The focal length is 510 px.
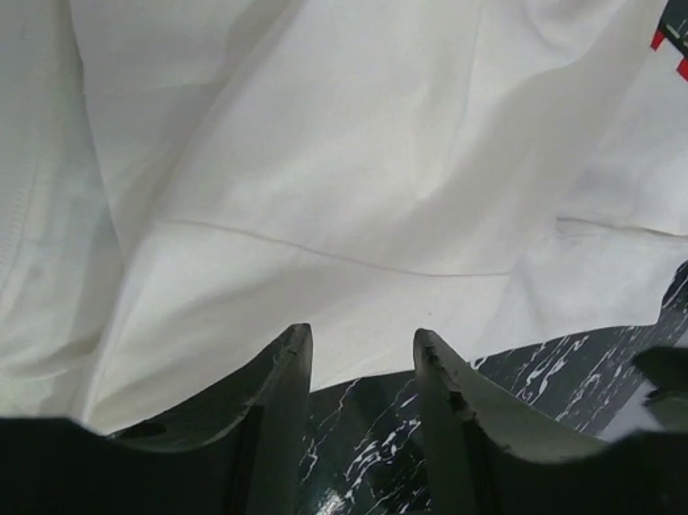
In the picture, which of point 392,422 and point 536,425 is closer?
point 536,425

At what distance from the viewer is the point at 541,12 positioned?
224 millimetres

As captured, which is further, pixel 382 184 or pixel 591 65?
pixel 591 65

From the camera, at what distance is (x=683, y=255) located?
51.9cm

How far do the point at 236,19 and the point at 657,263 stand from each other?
502mm

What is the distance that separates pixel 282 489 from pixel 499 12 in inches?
7.89

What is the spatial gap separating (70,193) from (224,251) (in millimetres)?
54

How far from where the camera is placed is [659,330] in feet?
2.267

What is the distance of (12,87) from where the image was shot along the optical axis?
142mm

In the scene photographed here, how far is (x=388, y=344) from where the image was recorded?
0.899 ft

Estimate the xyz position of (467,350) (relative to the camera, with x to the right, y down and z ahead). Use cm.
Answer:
(8.1, 6.1, 33.1)

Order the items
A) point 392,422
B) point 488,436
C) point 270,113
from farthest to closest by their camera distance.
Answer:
1. point 392,422
2. point 270,113
3. point 488,436

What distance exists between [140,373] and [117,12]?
12.9cm

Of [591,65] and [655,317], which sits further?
[655,317]

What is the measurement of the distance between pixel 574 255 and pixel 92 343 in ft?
1.084

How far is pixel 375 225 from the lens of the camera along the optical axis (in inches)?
9.23

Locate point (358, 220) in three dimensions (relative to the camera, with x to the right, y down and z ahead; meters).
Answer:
(0.007, -0.016, 0.227)

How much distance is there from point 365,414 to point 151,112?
9.82 inches

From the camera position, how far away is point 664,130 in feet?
1.162

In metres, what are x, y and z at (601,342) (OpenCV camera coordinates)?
(0.294, 0.097, 0.565)

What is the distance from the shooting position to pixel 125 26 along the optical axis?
0.477ft

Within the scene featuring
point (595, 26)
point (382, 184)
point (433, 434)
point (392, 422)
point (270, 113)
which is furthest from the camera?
point (392, 422)

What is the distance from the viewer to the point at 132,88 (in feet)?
0.506
